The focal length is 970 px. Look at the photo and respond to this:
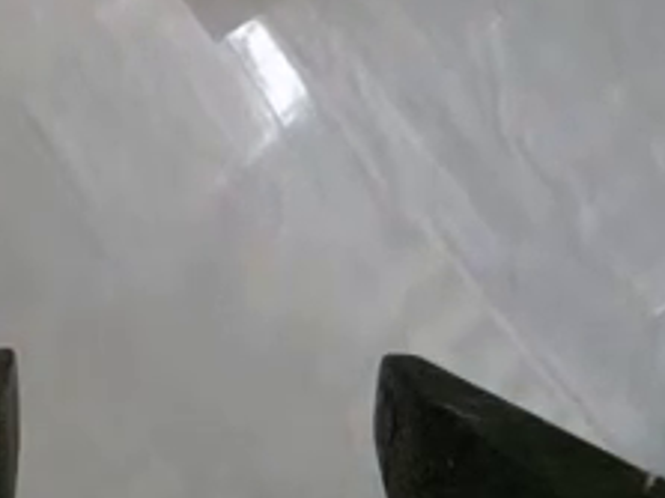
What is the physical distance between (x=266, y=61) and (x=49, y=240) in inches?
3.53

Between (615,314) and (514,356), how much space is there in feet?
0.107

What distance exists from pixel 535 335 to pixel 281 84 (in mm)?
108

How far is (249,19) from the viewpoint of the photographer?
310mm

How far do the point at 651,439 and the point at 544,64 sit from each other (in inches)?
4.59

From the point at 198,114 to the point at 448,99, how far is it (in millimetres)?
78

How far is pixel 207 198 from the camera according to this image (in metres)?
0.303

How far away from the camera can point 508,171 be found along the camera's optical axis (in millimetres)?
314

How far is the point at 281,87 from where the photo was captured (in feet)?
1.014

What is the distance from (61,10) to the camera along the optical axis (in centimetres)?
30.3

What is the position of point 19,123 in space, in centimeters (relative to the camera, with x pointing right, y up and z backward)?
(-10.1, 4.1, -29.8)

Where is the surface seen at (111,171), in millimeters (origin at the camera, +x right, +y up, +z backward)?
(-70, 25, -301)

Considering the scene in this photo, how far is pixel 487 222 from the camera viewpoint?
312mm

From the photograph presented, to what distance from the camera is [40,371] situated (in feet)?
0.956

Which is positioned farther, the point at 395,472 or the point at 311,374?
the point at 311,374

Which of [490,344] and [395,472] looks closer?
[395,472]

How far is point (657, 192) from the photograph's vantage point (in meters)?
0.319

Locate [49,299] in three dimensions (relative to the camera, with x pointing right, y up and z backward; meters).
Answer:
(-0.089, -0.016, -0.294)

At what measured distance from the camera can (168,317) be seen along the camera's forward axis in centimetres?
29.8

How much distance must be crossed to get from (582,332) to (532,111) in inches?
2.70

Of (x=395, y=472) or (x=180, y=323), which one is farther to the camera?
(x=180, y=323)
